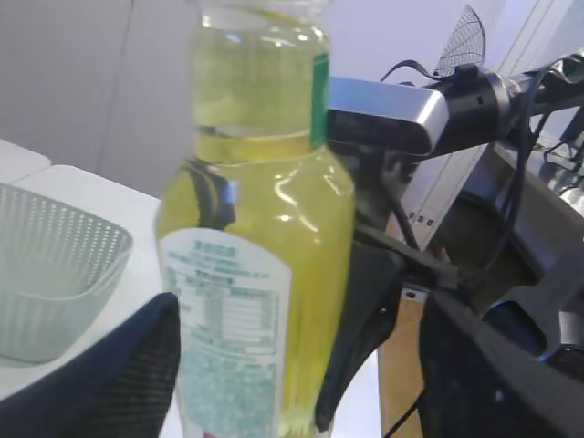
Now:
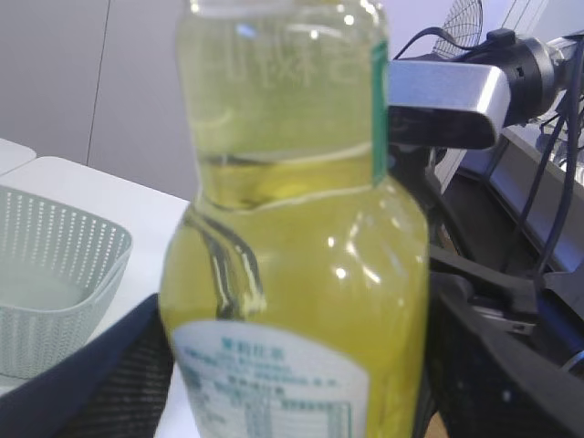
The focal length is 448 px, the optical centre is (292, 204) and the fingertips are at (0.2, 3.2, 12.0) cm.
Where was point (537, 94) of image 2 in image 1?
[494, 119]
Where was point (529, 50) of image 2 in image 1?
[489, 83]
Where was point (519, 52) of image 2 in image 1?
[480, 84]
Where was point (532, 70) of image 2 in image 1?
[490, 99]
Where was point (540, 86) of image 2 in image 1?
[497, 112]
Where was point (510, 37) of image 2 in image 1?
[473, 71]
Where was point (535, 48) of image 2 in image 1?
[494, 81]
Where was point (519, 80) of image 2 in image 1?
[479, 107]
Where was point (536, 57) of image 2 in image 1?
[494, 88]
